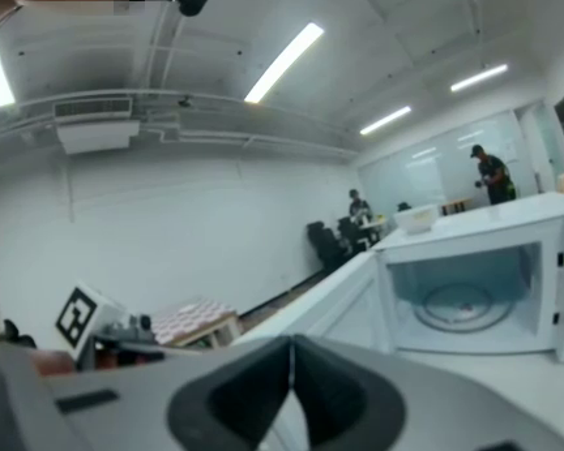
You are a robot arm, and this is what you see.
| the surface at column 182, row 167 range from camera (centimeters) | 299.6 |
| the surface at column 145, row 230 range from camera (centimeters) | 247.9 |
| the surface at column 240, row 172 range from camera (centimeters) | 359.8 |
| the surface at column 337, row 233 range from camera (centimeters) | 439.1 |
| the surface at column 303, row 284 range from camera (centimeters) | 366.6 |
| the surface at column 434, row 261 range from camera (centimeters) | 47.9 |
